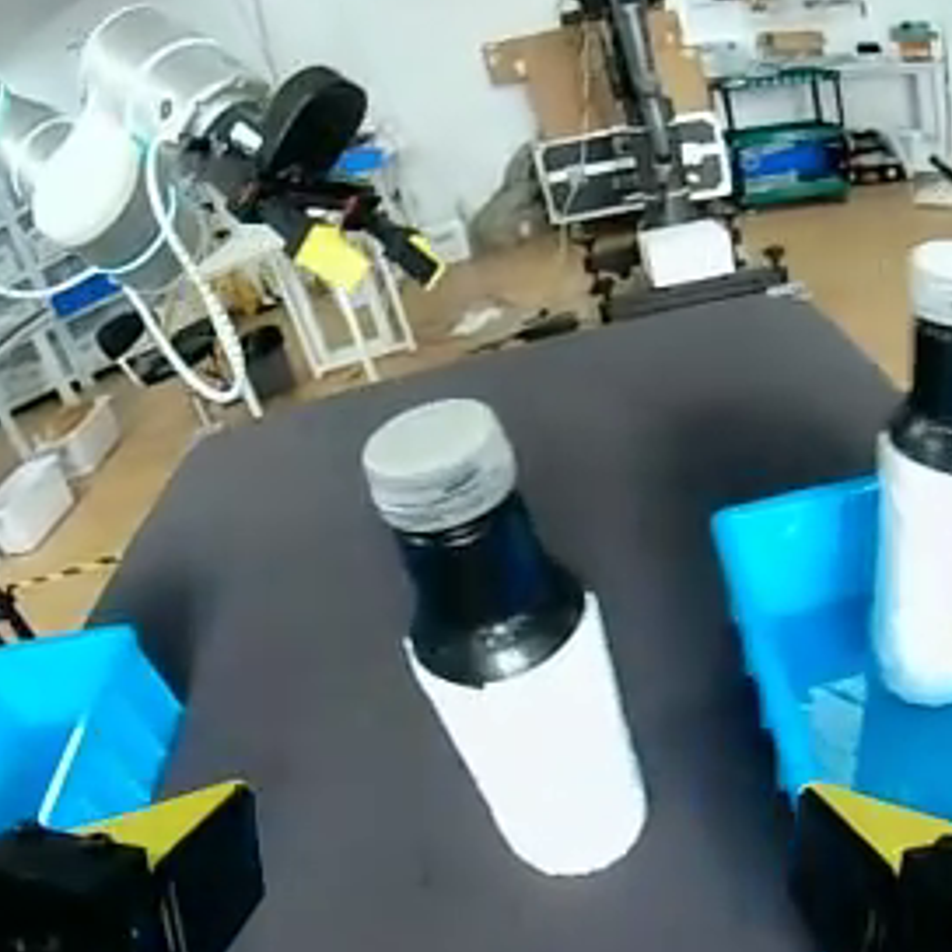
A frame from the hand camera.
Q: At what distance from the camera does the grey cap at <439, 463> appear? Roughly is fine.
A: roughly 7 in
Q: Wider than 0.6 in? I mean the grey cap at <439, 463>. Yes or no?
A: yes
